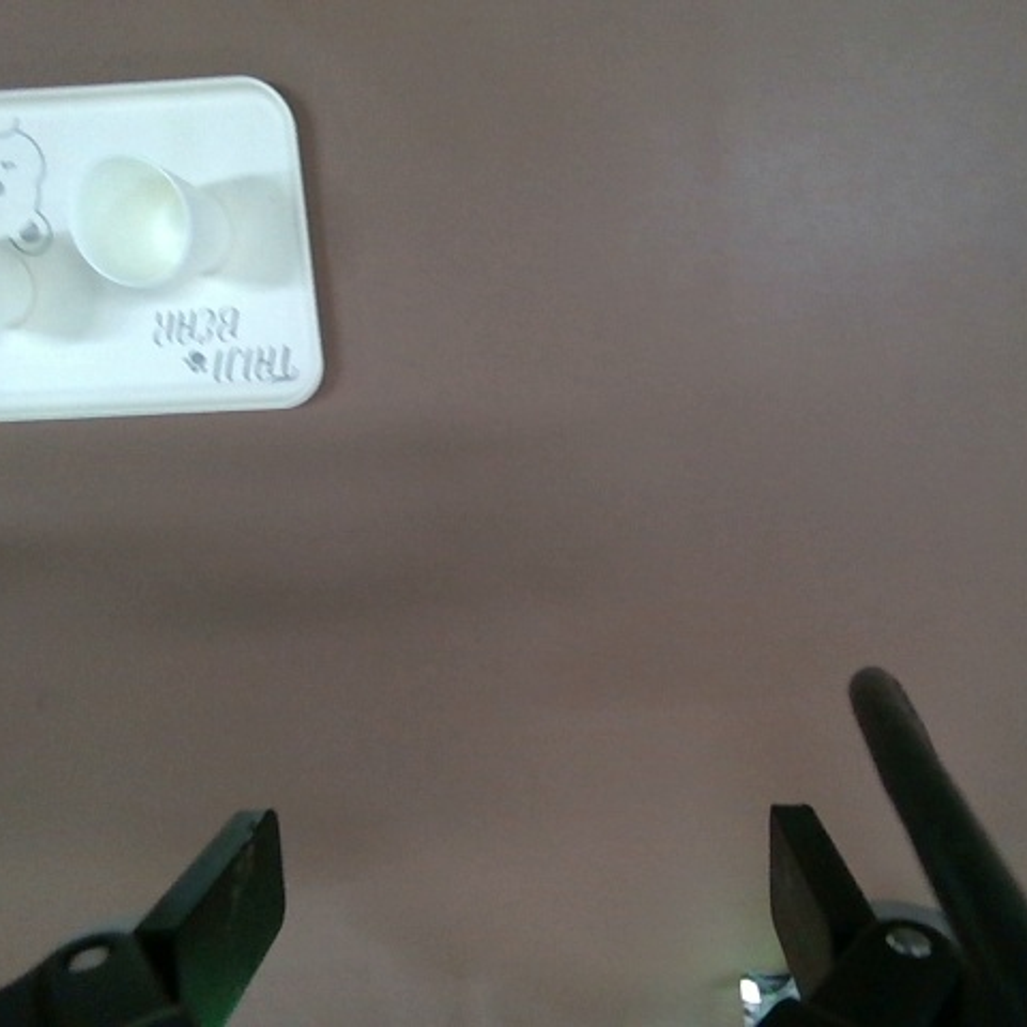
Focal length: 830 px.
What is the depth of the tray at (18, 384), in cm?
57.5
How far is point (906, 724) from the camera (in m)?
0.153
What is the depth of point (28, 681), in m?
0.681
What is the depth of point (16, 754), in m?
0.699
